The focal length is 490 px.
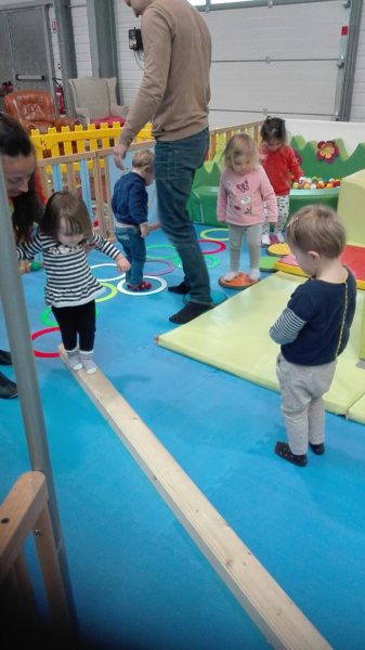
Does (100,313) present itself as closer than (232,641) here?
No

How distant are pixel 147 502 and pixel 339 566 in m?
0.78

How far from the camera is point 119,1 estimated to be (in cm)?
1020

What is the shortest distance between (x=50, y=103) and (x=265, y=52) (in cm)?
399

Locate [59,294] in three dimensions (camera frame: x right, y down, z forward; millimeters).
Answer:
(-646, -161, 2588)

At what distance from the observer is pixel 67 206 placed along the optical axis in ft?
7.95

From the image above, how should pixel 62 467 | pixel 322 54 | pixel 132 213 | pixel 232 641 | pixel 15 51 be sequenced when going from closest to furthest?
1. pixel 232 641
2. pixel 62 467
3. pixel 132 213
4. pixel 322 54
5. pixel 15 51

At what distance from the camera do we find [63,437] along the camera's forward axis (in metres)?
2.45

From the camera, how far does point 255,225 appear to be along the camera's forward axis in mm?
3908

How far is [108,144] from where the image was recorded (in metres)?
6.76

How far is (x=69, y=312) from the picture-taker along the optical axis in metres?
2.74

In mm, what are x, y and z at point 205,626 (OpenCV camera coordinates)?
(74, 982, 1611)

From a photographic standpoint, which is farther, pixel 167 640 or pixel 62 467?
pixel 62 467

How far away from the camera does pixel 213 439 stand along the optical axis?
2418 mm

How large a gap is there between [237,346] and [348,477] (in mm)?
1131

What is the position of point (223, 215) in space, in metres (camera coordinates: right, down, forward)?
(0.33, -0.88, 3.94)

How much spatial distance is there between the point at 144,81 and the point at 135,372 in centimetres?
170

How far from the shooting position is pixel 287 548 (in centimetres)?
187

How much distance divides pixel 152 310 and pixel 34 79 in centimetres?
1125

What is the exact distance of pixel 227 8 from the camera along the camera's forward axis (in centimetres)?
855

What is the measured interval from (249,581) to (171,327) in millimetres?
2024

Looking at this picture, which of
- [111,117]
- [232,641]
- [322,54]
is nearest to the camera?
[232,641]

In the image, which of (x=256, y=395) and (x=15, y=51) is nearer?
(x=256, y=395)
